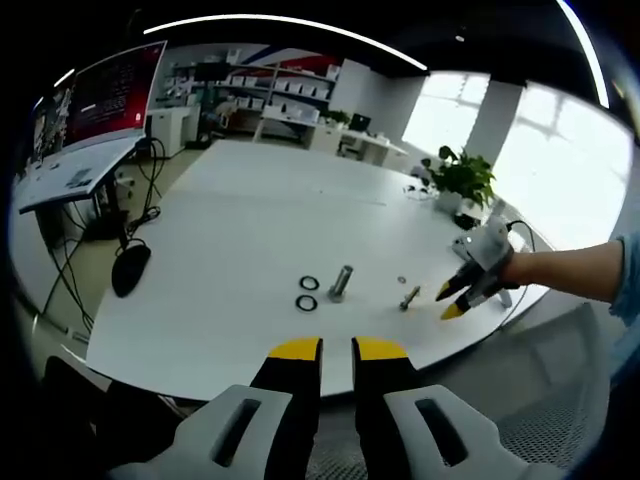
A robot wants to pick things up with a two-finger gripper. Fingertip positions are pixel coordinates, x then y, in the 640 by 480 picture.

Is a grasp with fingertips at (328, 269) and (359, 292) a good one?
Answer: Yes

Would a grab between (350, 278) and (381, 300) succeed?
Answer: No

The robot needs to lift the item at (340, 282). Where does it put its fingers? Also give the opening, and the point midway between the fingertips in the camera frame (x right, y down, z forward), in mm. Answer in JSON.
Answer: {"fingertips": [[326, 279], [357, 281]], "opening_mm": 54, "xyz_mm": [16, 61, 342]}

